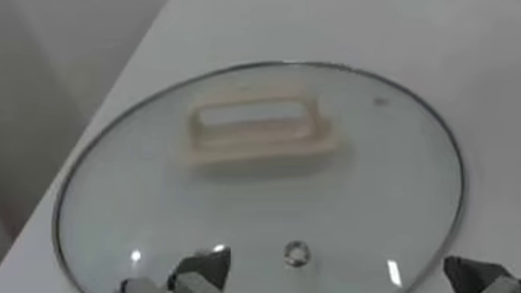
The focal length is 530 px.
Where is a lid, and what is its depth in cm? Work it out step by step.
Location: (287, 163)
Endpoints: (60, 191), (465, 182)
Size in the image = √((465 − 60)² + (191 − 182)²) = 405 px
Real size ≈ 27.6 cm
Depth = focal length × real size / size in the image = 530 × 27.6 / 405 = 36.1 cm
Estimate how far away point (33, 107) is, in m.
0.768
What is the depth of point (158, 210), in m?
0.346
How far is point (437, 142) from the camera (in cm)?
38.0
